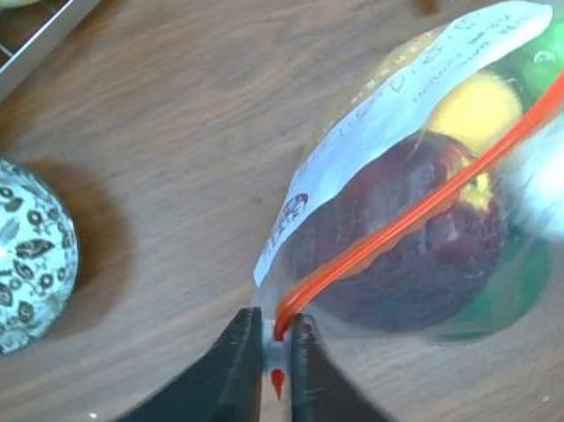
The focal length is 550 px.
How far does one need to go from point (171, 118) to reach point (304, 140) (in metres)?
0.09

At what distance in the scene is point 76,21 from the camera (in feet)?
1.13

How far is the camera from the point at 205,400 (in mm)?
85

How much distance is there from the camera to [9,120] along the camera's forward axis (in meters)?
0.36

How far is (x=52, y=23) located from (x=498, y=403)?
37.3 cm

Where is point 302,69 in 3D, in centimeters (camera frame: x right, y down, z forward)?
(1.4, -9.5, 37.0)

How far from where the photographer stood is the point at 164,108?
36.7cm

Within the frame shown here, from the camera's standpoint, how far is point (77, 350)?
14.21 inches

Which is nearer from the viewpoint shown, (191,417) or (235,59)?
(191,417)

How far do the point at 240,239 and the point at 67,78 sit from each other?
0.15 metres

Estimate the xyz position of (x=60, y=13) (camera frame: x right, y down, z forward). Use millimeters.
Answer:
(-126, -113, 320)

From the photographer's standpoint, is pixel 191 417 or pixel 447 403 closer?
pixel 191 417

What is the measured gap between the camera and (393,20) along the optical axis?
0.37 meters

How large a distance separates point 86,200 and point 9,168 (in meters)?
0.06

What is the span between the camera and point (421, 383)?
0.36 metres

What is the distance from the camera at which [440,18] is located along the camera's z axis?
1.223ft

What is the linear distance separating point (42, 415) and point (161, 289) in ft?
0.37

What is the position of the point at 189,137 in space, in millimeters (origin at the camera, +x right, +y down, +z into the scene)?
(-61, -48, 367)

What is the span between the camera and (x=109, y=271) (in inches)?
14.30

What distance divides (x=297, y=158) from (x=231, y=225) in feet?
0.21
